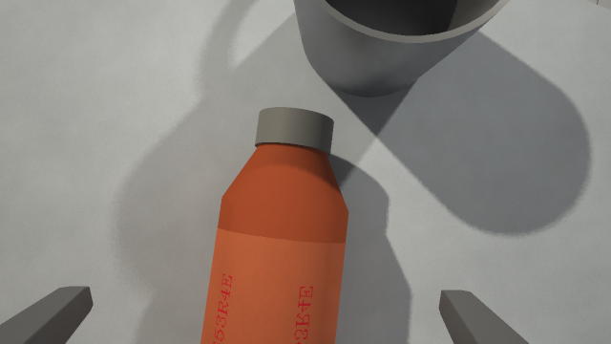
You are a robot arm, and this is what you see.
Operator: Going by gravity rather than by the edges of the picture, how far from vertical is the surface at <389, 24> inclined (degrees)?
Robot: 90
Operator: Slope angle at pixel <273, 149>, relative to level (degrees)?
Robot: 37
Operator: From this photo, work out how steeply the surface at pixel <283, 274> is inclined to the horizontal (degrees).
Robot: 6
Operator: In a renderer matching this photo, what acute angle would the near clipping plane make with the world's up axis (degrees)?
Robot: 84
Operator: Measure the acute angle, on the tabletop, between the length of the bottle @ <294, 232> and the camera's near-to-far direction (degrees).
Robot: 2
